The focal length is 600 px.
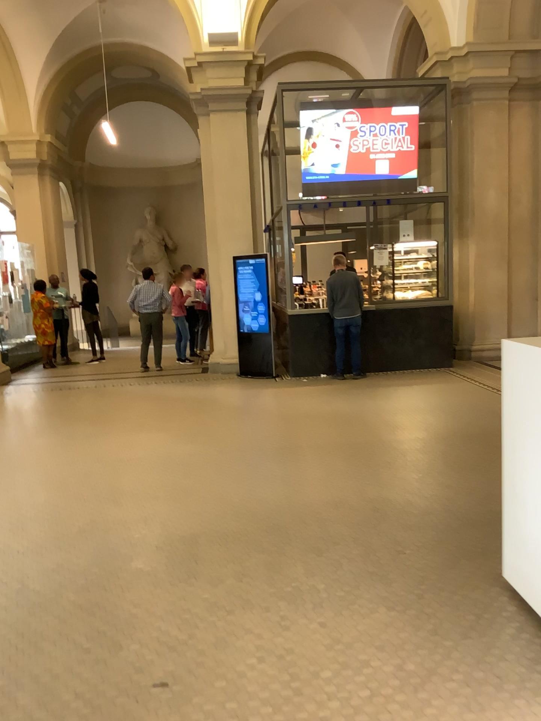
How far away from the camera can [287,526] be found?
3543mm

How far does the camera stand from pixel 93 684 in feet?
7.36

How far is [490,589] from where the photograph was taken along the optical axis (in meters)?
2.78

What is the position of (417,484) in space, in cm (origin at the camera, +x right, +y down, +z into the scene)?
(100, 86, 411)

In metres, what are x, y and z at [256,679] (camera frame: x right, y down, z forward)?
(-0.06, 1.19, 2.22)

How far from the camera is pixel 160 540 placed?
11.2 feet

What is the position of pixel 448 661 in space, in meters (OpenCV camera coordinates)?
(0.67, 1.15, 2.27)

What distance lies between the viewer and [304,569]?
3031mm

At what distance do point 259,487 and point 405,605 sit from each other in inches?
67.1

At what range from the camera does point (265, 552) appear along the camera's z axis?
323 centimetres

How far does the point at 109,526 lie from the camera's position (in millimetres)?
3664

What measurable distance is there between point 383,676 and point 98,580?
151cm

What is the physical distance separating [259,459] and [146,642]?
2.41m

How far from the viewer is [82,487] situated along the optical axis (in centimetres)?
437

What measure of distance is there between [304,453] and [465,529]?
1.75 metres

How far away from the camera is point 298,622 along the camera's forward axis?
2572 mm
